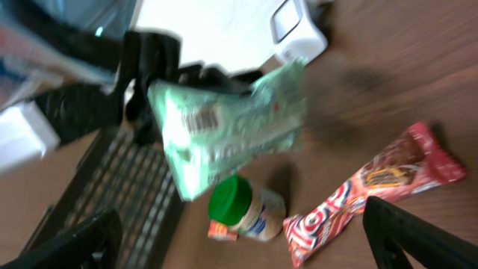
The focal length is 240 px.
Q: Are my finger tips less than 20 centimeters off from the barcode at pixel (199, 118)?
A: Yes.
